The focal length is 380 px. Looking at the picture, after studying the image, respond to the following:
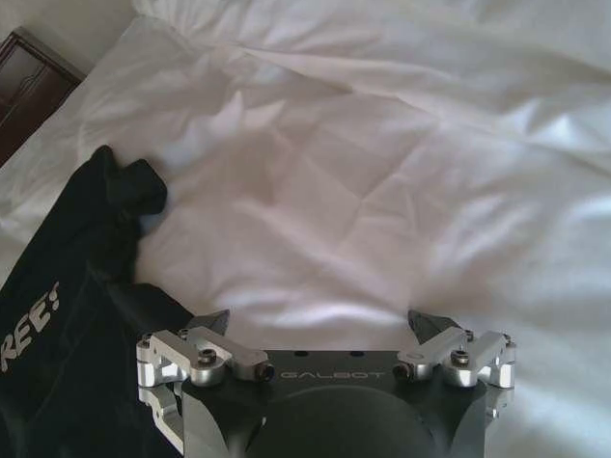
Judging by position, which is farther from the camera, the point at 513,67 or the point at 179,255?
the point at 179,255

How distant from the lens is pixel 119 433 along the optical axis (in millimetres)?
291

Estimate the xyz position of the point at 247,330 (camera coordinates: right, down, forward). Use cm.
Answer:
(-4.1, 7.2, 26.6)

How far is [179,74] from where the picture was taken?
615mm

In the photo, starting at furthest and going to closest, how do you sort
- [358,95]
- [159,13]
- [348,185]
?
[159,13] → [358,95] → [348,185]

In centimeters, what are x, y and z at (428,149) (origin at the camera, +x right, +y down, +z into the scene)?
(7.7, -5.0, 23.8)

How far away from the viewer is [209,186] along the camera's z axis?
372mm

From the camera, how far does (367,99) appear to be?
10.99 inches

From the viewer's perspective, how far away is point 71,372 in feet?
1.212

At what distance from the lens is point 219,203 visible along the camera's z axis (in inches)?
13.35

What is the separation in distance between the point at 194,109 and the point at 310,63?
193mm

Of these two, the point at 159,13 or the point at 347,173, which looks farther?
the point at 159,13

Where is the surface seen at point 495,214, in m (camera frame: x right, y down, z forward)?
(0.103, -0.008, 0.205)

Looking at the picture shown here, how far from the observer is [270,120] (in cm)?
35.0

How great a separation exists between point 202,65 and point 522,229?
1.769 feet

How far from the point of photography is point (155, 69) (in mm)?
690

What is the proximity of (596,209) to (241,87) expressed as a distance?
0.345m

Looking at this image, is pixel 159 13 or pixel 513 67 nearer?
pixel 513 67

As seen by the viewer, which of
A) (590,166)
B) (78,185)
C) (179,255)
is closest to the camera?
(590,166)

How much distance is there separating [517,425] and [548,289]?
64 millimetres

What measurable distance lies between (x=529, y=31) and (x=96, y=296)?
1.465 ft

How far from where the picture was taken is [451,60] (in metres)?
0.247

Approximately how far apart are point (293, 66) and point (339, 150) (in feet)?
0.443
